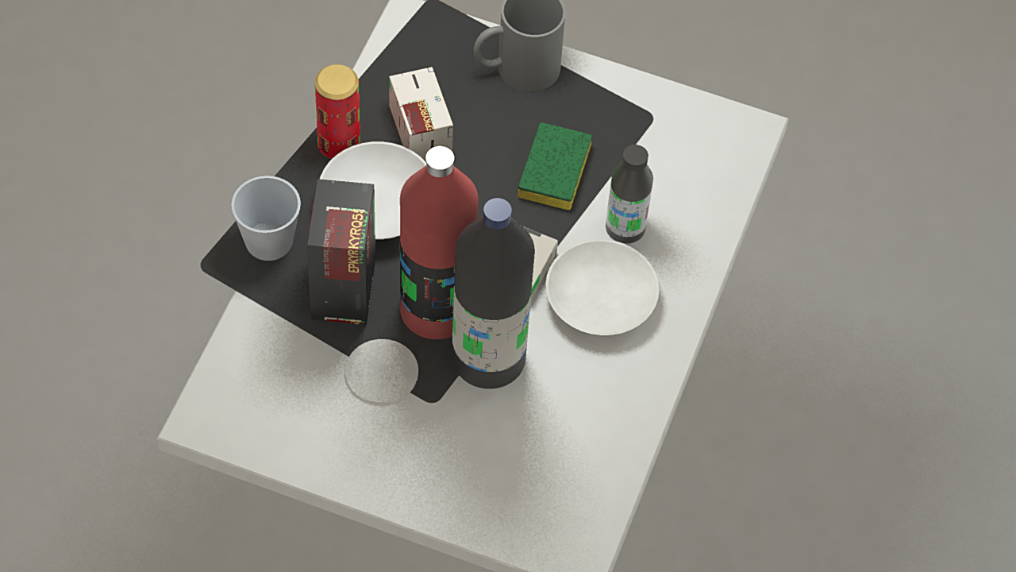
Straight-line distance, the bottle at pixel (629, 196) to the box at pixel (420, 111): 1.0 feet.
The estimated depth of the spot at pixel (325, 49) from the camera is 13.0 feet.
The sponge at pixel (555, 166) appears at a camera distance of 9.6 feet.
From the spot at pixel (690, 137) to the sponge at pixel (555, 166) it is 0.6 feet.
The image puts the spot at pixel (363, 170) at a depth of 9.6 feet.
